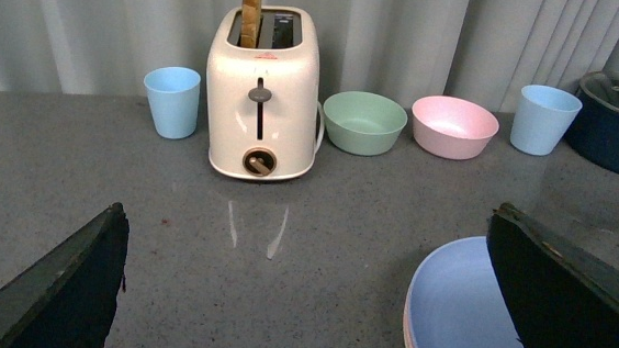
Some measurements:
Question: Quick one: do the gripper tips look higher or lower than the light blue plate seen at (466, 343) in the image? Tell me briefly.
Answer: In the image, the gripper tips appear higher than the light blue plate seen at (466, 343).

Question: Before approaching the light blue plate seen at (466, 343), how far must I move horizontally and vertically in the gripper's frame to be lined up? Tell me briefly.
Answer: It's 16 centimeters to the right and 27 centimeters down.

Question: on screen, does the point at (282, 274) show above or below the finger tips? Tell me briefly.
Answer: The point at (282, 274) appears below the finger tips in the photo.

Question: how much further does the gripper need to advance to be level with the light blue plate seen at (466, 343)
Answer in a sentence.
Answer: Ignoring sideways offset, the light blue plate seen at (466, 343) is ahead of the fingertips along the tool axis by 15 centimeters.

